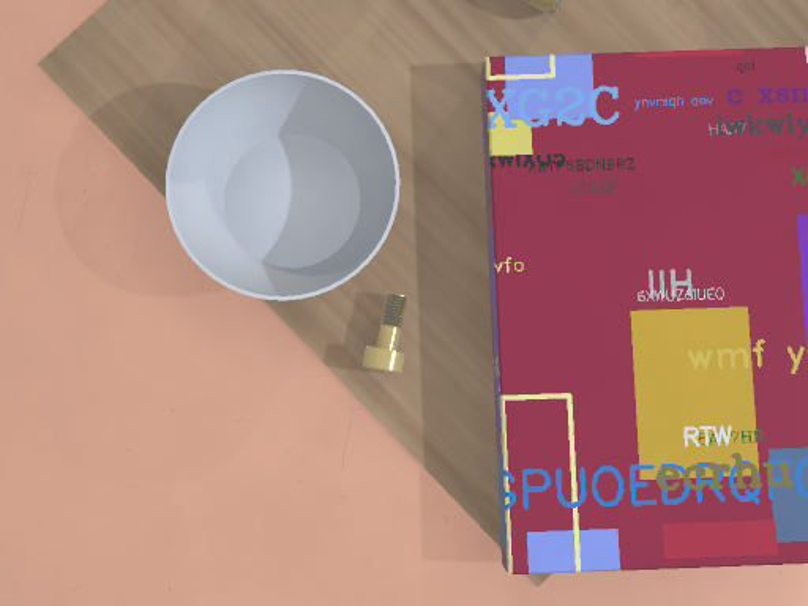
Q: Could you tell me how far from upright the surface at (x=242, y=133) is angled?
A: 32°.
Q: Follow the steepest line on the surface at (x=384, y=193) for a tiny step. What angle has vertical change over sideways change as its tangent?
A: 66°.
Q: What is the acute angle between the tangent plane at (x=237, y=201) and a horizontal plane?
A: 0°.
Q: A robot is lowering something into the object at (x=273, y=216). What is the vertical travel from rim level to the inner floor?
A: 0.03 metres.
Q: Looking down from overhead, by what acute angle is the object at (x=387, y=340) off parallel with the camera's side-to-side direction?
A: 78°.
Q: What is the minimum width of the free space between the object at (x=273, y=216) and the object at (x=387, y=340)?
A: 0.02 metres.
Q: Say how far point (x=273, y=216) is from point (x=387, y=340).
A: 0.07 metres.
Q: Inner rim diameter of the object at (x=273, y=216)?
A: 0.08 metres.
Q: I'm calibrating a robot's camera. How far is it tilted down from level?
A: 85°.
